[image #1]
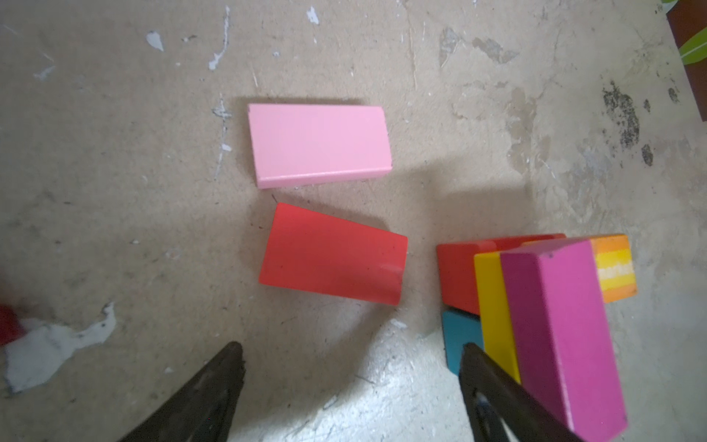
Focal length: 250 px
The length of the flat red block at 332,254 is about 2in.
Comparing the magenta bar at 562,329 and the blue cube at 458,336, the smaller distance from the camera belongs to the magenta bar.
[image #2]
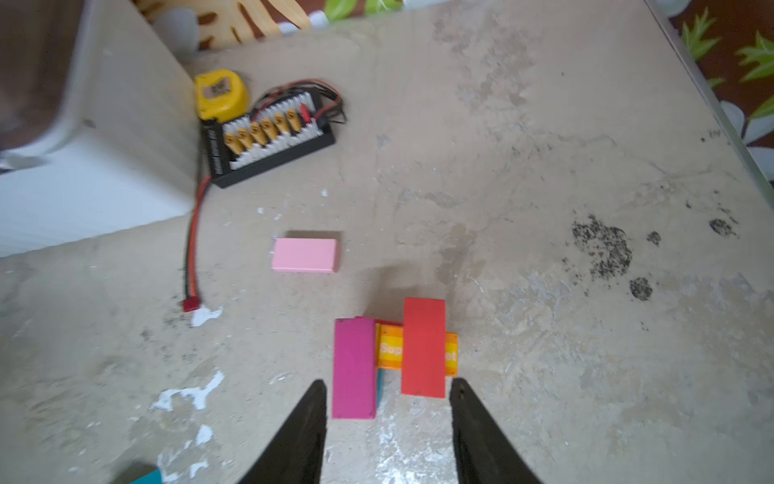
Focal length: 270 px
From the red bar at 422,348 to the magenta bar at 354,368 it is 2in.
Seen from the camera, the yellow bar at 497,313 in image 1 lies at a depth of 4in.
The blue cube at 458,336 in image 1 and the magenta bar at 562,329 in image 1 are 2in apart.
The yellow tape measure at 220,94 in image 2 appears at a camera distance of 12in.
